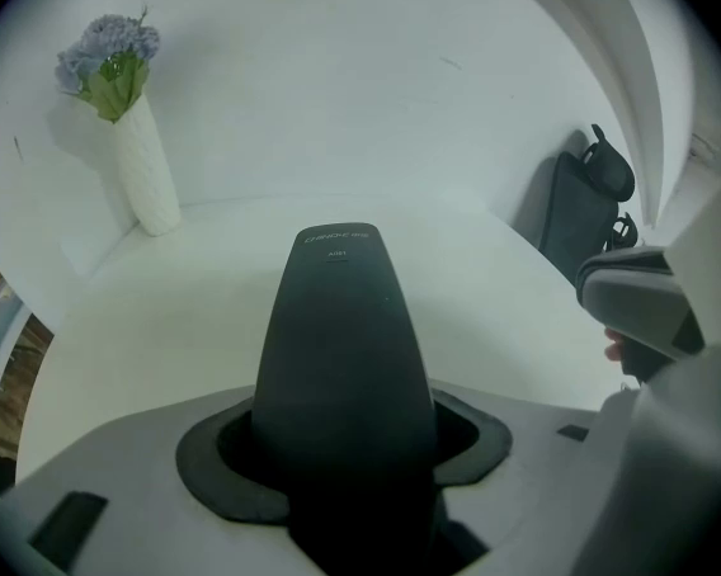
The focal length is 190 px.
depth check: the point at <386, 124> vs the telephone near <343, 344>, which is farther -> point at <386, 124>
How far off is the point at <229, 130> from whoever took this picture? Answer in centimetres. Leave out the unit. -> 21.3
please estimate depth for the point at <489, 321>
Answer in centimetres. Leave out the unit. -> 18.5
